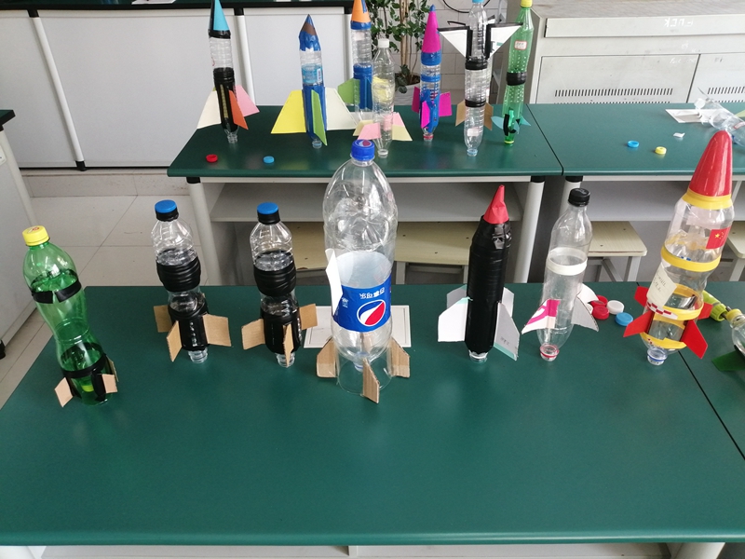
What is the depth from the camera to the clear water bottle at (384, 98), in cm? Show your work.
Edges: (384, 37), (383, 158)
Actual span parallel to the image plane ≈ 34.5 cm
Span in the image = √((384 - 383)² + (158 - 37)²) = 121 px
Focal length ≈ 560 px
Depth = focal length · actual span / span in the image = 560 · 34.5 / 121 = 159.7 cm
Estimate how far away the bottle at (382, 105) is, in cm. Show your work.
Edges: (383, 38), (383, 158)
Actual span parallel to the image plane ≈ 34.6 cm
Span in the image = 158 - 38 = 120 px
Depth = focal length · actual span / span in the image = 560 · 34.6 / 120 = 161.5 cm
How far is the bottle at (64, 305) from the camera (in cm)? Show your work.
Edges: (42, 226), (92, 403)
Actual span parallel to the image plane ≈ 29.6 cm
Span in the image = √((92 - 42)² + (403 - 226)²) = 184 px
Depth = focal length · actual span / span in the image = 560 · 29.6 / 184 = 90.1 cm
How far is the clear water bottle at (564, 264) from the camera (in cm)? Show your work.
Edges: (582, 188), (546, 360)
Actual span parallel to the image plane ≈ 27.4 cm
Span in the image = √((582 - 546)² + (360 - 188)²) = 176 px
Depth = focal length · actual span / span in the image = 560 · 27.4 / 176 = 87.2 cm
